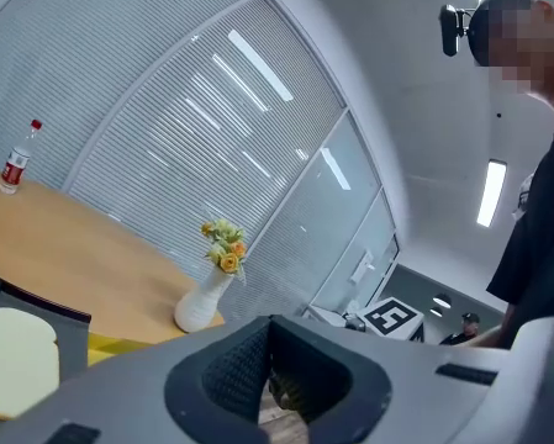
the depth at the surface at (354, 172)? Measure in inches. Around 67.2in.
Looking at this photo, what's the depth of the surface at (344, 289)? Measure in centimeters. Around 231.6cm.
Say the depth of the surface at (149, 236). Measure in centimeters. Around 87.8cm.
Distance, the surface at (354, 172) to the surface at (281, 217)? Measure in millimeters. Around 917mm.
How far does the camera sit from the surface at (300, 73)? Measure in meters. Around 1.088m.
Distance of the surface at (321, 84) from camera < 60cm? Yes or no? No.
